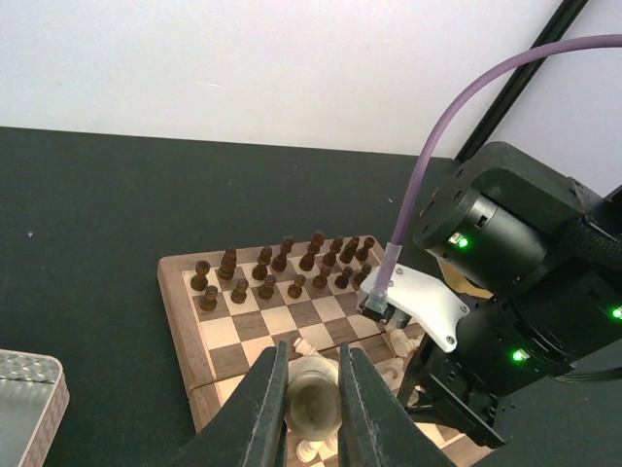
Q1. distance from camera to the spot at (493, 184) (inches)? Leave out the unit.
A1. 7.2

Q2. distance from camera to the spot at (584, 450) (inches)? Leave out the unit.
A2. 16.8

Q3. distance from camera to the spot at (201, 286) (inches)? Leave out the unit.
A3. 14.9

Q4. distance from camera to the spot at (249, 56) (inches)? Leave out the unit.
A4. 22.6

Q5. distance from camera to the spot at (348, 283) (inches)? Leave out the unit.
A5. 17.7

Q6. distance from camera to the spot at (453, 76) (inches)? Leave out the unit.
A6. 29.9

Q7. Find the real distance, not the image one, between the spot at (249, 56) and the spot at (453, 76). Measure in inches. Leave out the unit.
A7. 16.7

